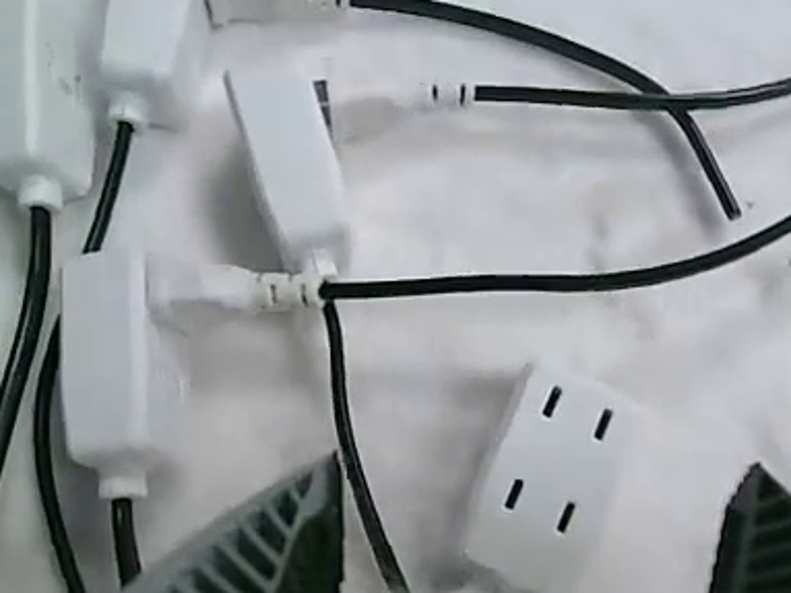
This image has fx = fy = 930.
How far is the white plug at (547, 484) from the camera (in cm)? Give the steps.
Physical size ≈ 4.7 cm
Edge pixels: (513, 587), (582, 380)
Size in pixels = √((582 - 513)² + (587 - 380)²) = 218 px
Depth = focal length · physical size / size in pixels = 930 · 4.7 / 218 = 20.1 cm
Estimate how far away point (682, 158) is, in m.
0.240
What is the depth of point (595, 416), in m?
0.201
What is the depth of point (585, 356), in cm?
22.6
